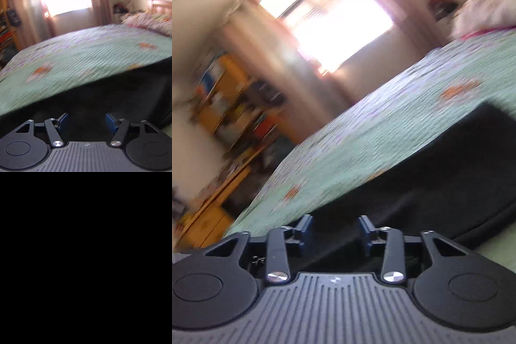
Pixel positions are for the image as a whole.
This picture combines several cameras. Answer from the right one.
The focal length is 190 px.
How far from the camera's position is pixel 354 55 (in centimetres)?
191.6

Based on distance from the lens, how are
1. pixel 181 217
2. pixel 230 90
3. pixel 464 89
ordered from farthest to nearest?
pixel 230 90, pixel 181 217, pixel 464 89

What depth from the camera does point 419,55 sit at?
1.773 metres

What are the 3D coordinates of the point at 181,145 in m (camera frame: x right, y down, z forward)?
(-1.991, -0.325, 1.818)

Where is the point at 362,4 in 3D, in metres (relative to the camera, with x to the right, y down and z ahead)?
(0.235, -1.867, 1.629)

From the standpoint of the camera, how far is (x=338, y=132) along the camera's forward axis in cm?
88.7

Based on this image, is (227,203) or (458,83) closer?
(458,83)

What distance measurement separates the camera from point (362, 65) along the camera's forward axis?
1963mm

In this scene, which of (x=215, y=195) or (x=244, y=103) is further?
(x=244, y=103)

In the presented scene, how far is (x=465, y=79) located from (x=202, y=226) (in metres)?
1.777

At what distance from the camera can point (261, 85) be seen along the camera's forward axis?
201.5 cm

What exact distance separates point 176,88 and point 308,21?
2.002 m

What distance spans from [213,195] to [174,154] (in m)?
0.991

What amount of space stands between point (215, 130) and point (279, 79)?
108.5cm

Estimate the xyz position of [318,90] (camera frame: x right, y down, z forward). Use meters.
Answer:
(-0.280, -0.913, 2.100)

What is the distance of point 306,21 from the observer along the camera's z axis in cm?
180.1

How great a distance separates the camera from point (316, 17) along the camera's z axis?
1.774m

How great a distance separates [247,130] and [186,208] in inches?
47.23

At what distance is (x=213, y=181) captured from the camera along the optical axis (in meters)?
2.019

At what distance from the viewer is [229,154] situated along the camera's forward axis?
7.639 feet

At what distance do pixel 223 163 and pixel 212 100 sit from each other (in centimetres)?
83.2

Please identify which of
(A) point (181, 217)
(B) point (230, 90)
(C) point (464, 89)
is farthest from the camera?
(B) point (230, 90)

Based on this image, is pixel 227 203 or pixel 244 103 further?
pixel 244 103
